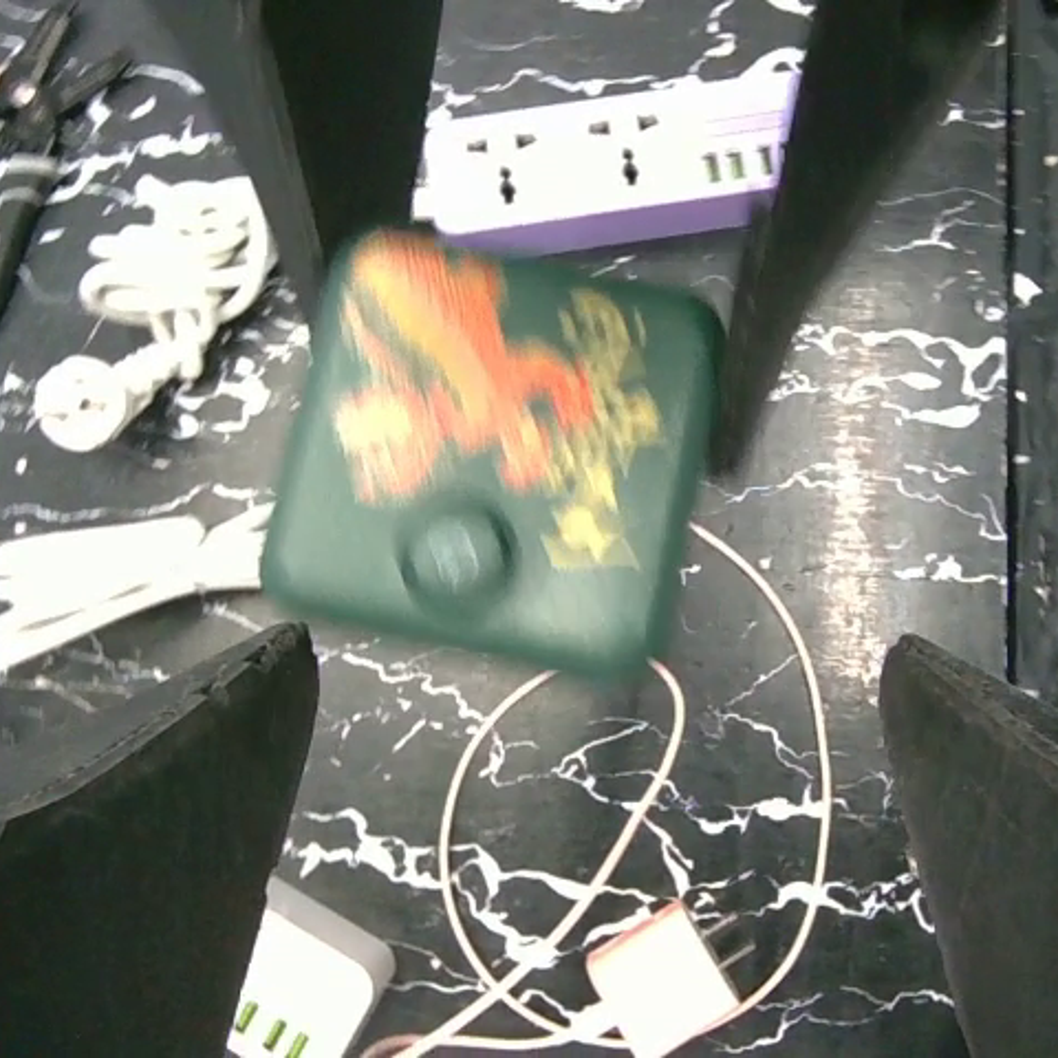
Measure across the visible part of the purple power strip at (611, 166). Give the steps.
Real span ≈ 5.7 cm
Edge pixels: (600, 97), (623, 243)
Span in pixels = sqrt((623 - 600)^2 + (243 - 97)^2) = 148 px
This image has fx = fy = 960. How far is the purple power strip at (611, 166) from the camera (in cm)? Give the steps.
Distance = focal length * real span / span in pixels = 960 * 5.7 / 148 = 37.0 cm
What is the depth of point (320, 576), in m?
0.124
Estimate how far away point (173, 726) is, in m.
0.101
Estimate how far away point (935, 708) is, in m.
0.125
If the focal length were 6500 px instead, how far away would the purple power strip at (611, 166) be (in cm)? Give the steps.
Distance = focal length * real span / span in pixels = 6500 * 5.7 / 148 = 250.3 cm
